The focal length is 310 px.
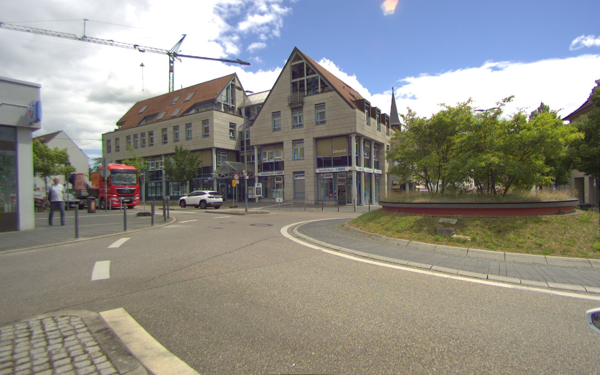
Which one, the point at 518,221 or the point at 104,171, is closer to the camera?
the point at 518,221

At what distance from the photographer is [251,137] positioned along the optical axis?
36911 mm

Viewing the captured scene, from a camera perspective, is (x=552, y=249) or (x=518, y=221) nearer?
(x=552, y=249)

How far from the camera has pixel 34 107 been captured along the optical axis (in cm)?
1034

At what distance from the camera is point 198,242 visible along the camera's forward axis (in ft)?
27.4

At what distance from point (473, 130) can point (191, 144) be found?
35.1m

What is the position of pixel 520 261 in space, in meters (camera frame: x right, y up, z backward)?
(4.84, -1.52, -6.82)

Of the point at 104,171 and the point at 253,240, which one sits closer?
the point at 253,240

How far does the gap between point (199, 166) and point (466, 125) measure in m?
34.9

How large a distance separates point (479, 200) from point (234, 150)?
3514 centimetres

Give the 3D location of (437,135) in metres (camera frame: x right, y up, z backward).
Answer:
(5.65, 2.19, -12.89)

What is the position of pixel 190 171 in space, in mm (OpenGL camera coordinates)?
(-13063, 2077, -35933)

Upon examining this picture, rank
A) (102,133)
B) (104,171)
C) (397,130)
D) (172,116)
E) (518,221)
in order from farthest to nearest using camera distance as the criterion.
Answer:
(102,133) > (172,116) > (104,171) > (397,130) > (518,221)

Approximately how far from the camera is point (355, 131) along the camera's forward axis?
3101 centimetres

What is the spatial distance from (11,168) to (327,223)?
467 inches

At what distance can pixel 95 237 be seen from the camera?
8921 millimetres

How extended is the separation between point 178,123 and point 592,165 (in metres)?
43.5

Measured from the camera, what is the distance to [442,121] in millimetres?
11664

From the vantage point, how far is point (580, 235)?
778cm

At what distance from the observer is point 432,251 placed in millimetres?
7789

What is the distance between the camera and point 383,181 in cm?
3834

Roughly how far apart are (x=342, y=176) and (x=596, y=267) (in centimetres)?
2710

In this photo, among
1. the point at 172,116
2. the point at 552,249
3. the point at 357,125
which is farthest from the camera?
the point at 172,116
